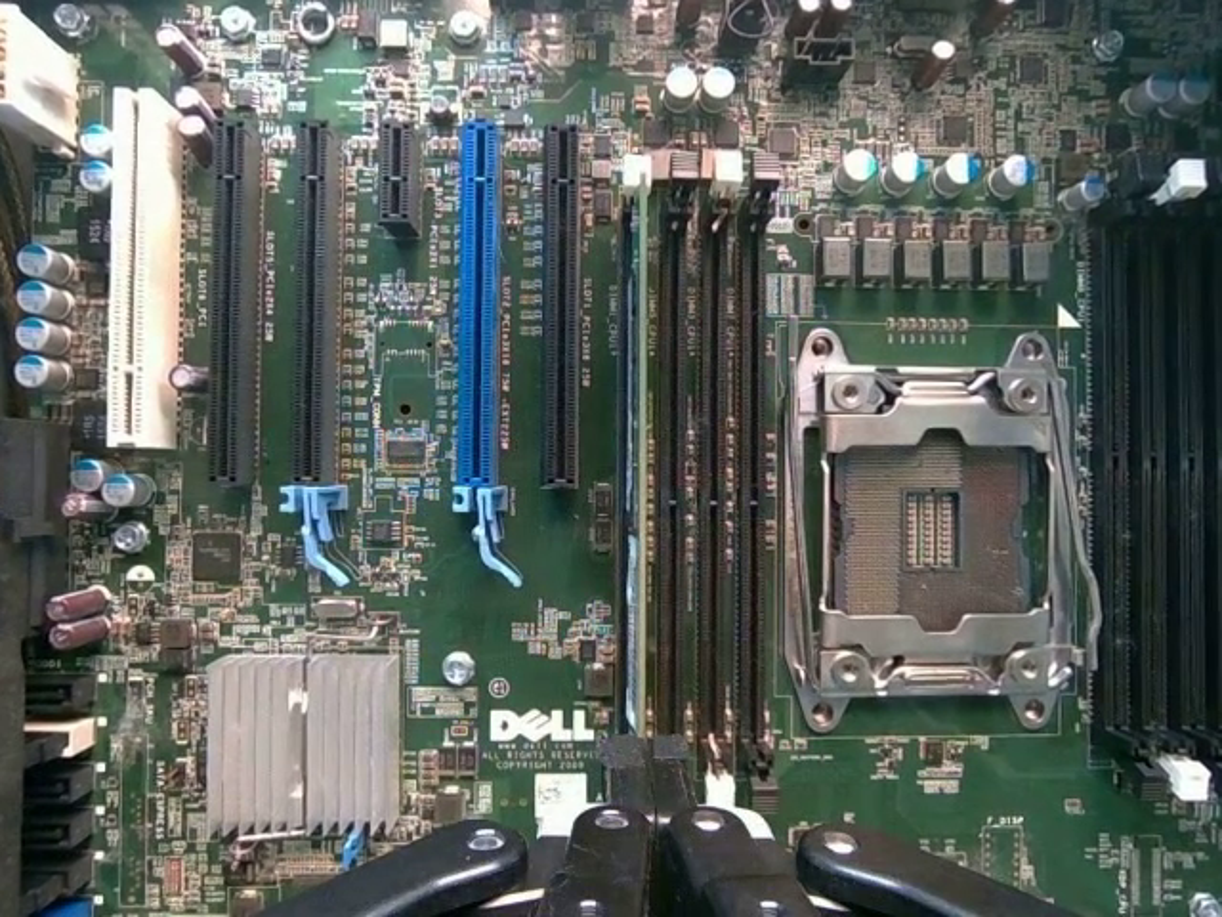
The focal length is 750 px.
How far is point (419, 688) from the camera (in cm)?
19.2
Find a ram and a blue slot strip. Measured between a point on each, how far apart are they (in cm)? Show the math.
Ram: at (632, 480), depth ≈ 19.1 cm
Blue slot strip: at (474, 306), depth ≈ 18.7 cm
Gap across the image ≈ 5.9 cm
Depth gap = 19.1 - 18.7 = 0.4 cm
Distance = sqrt(gap across the image^2 + depth gap^2) = sqrt(5.9^2 + 0.4^2) = 5.9 cm
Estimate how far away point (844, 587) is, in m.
0.193
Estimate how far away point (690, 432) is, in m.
0.194
